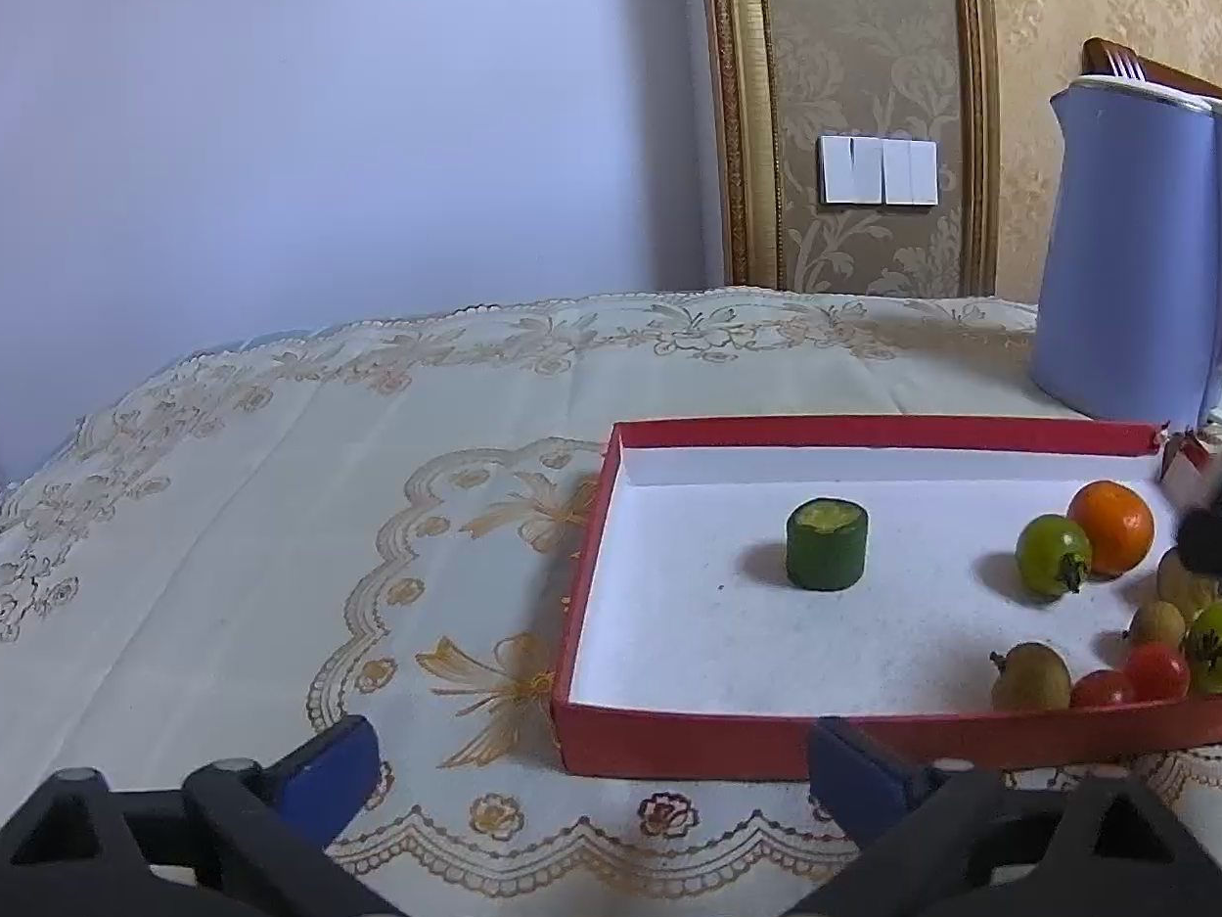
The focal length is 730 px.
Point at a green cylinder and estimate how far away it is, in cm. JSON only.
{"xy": [829, 531], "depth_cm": 26.8}
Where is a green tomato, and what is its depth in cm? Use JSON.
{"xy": [1052, 549], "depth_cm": 25.2}
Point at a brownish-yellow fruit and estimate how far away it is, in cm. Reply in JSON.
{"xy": [1035, 681], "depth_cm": 20.0}
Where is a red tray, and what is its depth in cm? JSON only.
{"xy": [693, 668], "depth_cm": 26.0}
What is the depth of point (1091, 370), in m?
0.393
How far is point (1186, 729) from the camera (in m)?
0.182
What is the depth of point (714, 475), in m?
0.360
